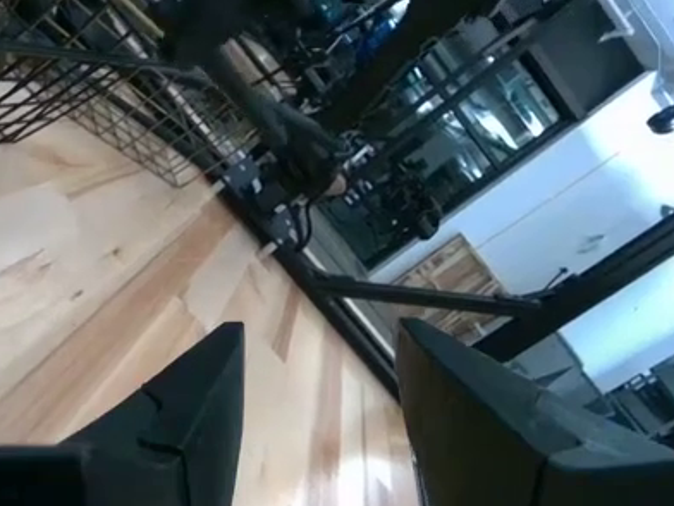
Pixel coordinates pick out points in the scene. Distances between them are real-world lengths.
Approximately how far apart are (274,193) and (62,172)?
1.170 ft

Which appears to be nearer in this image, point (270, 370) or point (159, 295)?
point (159, 295)

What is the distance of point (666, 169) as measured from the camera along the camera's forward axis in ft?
16.488

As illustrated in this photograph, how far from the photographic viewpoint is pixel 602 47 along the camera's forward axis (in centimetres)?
504.0

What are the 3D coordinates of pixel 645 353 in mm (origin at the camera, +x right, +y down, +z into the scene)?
(2213, 727, 4257)

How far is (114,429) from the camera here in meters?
0.061

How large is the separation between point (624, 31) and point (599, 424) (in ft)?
18.738

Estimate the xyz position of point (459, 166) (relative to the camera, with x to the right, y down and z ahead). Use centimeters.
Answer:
(112.1, -80.5, 529.9)

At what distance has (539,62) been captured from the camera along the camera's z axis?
16.866 feet

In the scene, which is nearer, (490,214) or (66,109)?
(66,109)

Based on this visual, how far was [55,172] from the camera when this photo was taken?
0.416 m

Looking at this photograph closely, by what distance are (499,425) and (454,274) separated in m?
5.625

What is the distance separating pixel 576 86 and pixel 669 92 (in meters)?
0.709

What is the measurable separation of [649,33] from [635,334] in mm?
2432

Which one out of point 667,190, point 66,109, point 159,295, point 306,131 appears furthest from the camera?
point 667,190

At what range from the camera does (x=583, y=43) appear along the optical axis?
506.2cm

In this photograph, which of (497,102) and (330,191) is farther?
(497,102)

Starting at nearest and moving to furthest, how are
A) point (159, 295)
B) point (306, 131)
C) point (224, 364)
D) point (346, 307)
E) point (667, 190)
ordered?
point (224, 364) < point (159, 295) < point (306, 131) < point (346, 307) < point (667, 190)

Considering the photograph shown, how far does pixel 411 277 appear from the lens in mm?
5677

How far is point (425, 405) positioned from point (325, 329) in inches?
26.27

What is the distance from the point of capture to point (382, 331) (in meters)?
0.881

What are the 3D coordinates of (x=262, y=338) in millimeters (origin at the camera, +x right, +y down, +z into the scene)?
(-76, 85, 554)

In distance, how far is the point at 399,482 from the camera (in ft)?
2.051
